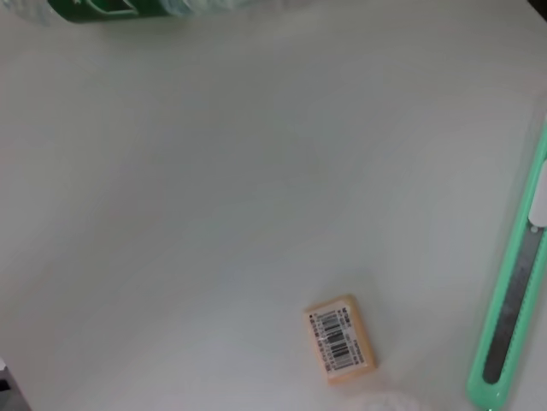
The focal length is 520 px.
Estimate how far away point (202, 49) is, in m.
0.26
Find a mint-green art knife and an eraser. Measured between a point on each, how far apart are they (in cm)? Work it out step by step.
Mint-green art knife: at (525, 259), depth ≈ 20.7 cm
Eraser: at (335, 323), depth ≈ 21.8 cm
Gap across the image ≈ 7.9 cm
Depth gap = 21.8 - 20.7 = 1.1 cm
Total distance = √(gap across the image² + depth gap²) = √(7.9² + 1.1²) = 8.0 cm
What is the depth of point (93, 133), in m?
0.27
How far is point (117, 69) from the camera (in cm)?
27.4
